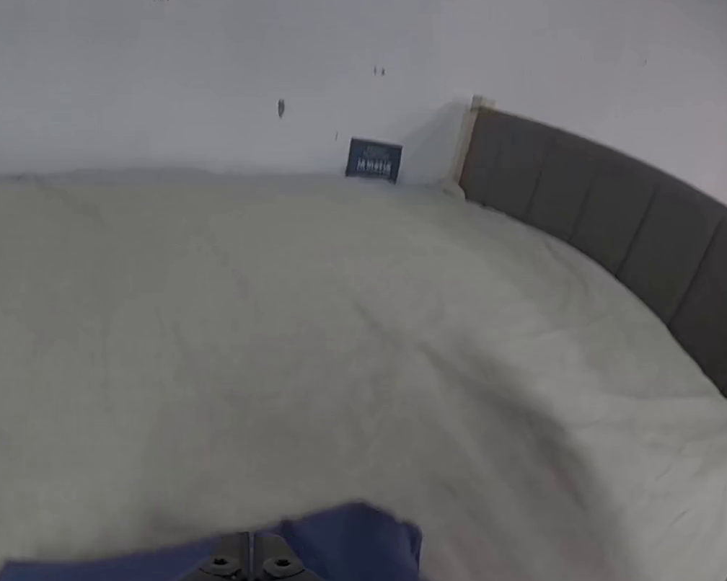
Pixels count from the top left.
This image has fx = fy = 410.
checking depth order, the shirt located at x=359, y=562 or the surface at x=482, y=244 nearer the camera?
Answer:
The shirt located at x=359, y=562.
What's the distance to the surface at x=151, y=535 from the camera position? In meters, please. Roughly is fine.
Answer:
Approximately 0.18 meters.
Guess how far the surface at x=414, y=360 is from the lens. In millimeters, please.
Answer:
The surface at x=414, y=360 sits about 420 millimeters away.
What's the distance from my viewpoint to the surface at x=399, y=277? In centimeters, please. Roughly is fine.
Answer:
Approximately 59 centimeters.
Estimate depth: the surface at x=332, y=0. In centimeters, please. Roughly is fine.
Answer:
The surface at x=332, y=0 sits about 97 centimeters away.
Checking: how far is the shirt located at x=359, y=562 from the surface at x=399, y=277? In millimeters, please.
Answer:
My estimate is 420 millimeters.
